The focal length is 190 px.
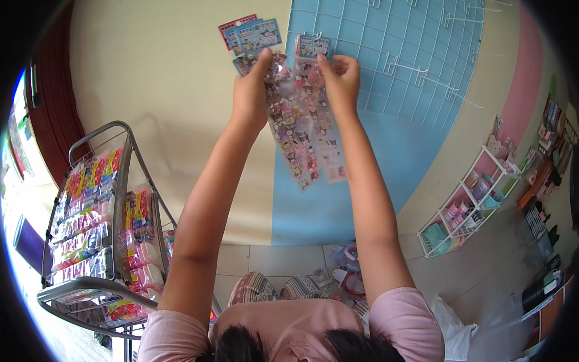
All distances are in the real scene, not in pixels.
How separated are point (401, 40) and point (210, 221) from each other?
23.21 inches

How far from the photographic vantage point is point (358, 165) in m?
0.304

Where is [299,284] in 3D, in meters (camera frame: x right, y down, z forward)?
(0.037, 0.416, 0.682)

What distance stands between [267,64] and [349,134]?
17.3cm

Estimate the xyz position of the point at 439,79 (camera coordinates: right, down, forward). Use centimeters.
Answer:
(46.2, -31.9, 38.8)

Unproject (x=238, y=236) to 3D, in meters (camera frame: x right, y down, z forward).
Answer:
(-0.258, 0.276, 0.903)

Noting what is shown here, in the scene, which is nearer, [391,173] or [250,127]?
[250,127]

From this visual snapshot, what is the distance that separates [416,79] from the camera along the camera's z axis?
39.7 centimetres

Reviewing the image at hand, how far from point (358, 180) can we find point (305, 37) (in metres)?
0.273

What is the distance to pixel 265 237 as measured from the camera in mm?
889

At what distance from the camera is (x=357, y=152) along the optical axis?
30.1 centimetres

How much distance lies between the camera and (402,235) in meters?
1.160

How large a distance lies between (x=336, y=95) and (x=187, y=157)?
1.562ft

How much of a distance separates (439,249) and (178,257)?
4.421 feet

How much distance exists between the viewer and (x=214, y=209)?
252mm

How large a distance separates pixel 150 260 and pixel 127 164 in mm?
230

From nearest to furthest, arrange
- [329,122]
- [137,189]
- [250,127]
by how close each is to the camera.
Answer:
[250,127], [329,122], [137,189]

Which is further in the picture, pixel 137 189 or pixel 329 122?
pixel 137 189

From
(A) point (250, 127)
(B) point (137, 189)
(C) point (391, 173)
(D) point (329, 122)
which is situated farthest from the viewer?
(C) point (391, 173)

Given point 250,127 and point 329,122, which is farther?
point 329,122

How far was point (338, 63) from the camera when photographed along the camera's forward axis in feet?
1.027

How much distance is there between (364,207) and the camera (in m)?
0.307

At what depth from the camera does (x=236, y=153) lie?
0.826 ft
